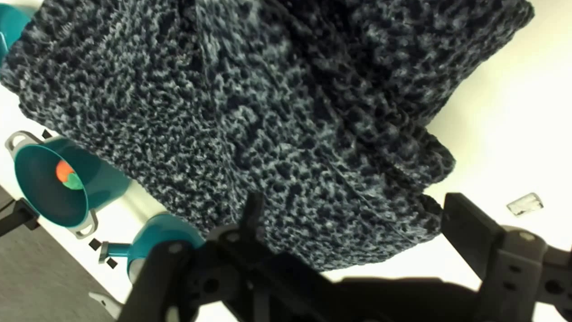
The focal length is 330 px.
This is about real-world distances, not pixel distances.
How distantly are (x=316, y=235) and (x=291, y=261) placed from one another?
0.526 feet

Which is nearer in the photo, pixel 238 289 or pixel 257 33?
pixel 238 289

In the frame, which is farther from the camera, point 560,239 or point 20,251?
point 20,251

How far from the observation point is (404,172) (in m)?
0.206

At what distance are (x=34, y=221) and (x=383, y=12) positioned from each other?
0.651 m

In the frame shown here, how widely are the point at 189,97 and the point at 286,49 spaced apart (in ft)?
0.439

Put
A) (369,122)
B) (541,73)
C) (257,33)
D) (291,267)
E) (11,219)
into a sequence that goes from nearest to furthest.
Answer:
(291,267) < (257,33) < (369,122) < (541,73) < (11,219)

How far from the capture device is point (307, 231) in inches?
9.86

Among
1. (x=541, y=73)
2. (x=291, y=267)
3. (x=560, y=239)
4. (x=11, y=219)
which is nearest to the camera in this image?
(x=291, y=267)

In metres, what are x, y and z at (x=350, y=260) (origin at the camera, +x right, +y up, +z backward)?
(0.052, -0.080, -0.267)

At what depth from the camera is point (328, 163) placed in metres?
0.207

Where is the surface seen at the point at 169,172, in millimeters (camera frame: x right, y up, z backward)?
(-108, -11, -308)

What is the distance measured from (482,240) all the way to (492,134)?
0.625ft

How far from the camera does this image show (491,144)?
0.929 feet

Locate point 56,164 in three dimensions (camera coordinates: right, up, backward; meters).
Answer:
(-0.301, -0.005, -0.436)

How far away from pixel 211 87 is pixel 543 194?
0.951 feet

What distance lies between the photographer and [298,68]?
163mm

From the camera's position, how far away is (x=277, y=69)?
171 millimetres

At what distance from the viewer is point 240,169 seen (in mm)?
237

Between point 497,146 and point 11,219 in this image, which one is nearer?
point 497,146

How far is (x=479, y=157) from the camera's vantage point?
29.1 centimetres

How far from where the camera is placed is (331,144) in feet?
0.617

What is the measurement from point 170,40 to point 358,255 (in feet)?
0.710
